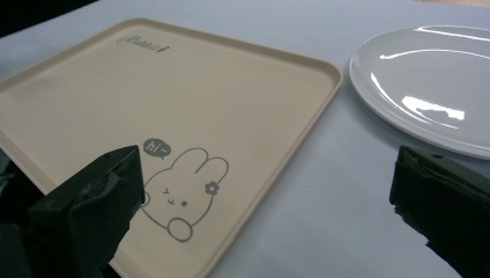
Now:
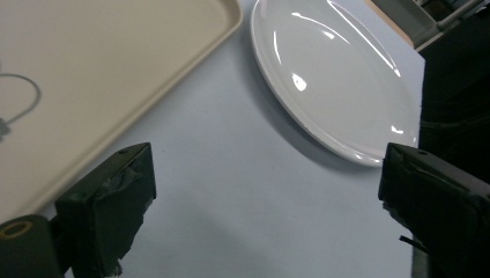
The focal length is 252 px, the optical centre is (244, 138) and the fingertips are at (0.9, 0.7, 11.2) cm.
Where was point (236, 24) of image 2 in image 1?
[338, 83]
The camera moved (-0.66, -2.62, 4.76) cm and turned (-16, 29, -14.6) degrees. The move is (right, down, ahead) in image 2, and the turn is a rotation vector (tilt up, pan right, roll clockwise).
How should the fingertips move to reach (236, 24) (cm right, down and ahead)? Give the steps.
Same point in image 1: (338, 83)
Lens distortion: small
Without the rotation = (338, 83) rotated by (16, -29, 14.6) degrees = (229, 19)
Shift in x = 229 − 236 = -7 px, too small to triangulate
Estimated depth ≈ 20.2 cm
Right of the camera = (x − centre x) × depth / focal length = (236 − 244) × 20.2 / 252 = -0.6 cm
Down from the camera = (y − centre y) × depth / focal length = (24 − 138) × 20.2 / 252 = -9.1 cm
From the fingertips = (right, down, depth) − fingertips = (-0.6, -9.1, 20.2) − (0.9, 0.7, 11.2) = (-1.5, -9.8, 9.0) cm
Would closing now pinch that exact spot? no
